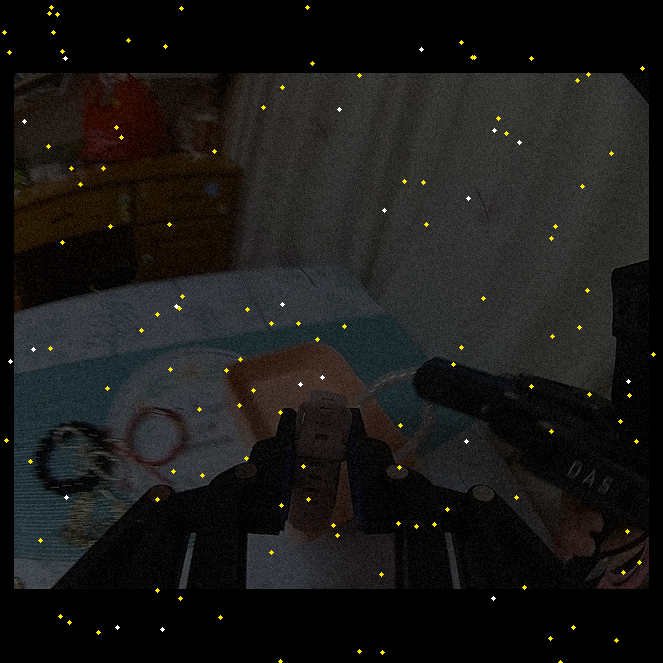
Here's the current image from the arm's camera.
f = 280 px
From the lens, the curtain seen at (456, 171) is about 31 centimetres away.
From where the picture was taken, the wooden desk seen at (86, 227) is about 58 centimetres away.
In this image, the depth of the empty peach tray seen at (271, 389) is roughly 30 centimetres.
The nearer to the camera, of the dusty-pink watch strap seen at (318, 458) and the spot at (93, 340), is the dusty-pink watch strap seen at (318, 458).
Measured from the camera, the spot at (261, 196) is 73 centimetres away.
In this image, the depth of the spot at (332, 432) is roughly 10 centimetres.
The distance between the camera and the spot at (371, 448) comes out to 9 centimetres.
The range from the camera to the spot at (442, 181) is 33 centimetres.
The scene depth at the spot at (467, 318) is 37 centimetres.
